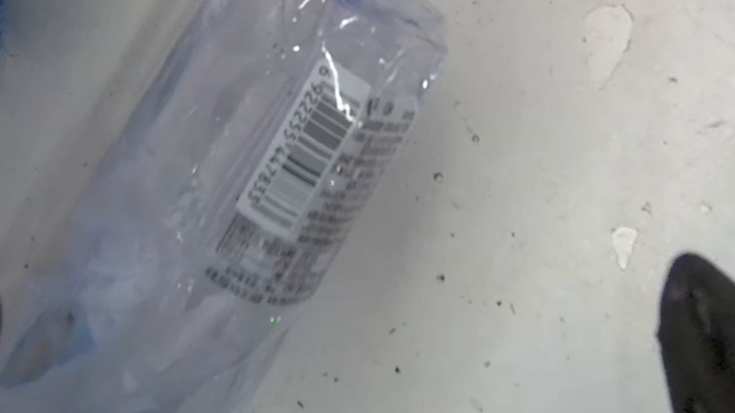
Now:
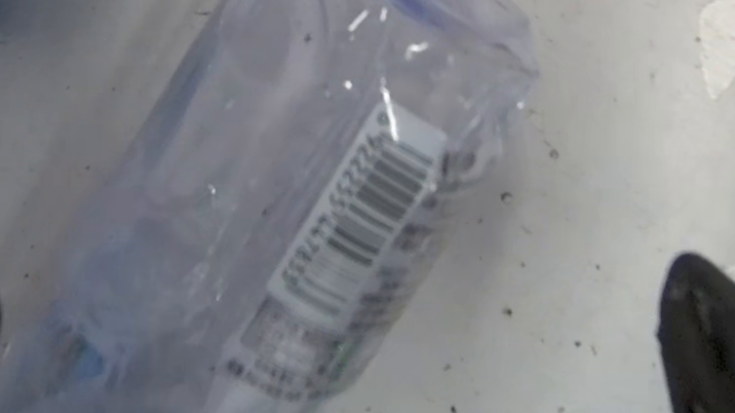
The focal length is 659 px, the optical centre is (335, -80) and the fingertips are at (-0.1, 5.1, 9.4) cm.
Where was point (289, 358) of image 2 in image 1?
[254, 266]
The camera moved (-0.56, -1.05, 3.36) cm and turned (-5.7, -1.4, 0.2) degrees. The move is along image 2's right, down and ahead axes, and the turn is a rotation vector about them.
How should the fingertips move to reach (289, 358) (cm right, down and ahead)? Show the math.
Same point in image 1: (254, 266)
Lens distortion: small
Without the rotation = (254, 266) rotated by (5.7, 1.4, -0.2) degrees = (275, 186)
Disparity in y = 186 − 358 = -172 px
Pixels from centre = 186 − (-80) = 266 px
Depth = (focal length × move down − pixels from centre × move ahead) ÷ disparity = (659 × (-1.05) − 266 × 3.36) ÷ (-172) = (-691.95 − 893.76) ÷ (-172) = -1585.71 ÷ (-172) = 9.2 cm
Right of the camera ≈ -0.6 cm
Down from the camera ≈ 5.8 cm
From the fingertips = (right, down, depth) − fingertips = (-0.6, 5.8, 9.2) − (-0.1, 5.1, 9.4) = (-0.5, 0.7, -0.2) cm
Between the fingers? yes
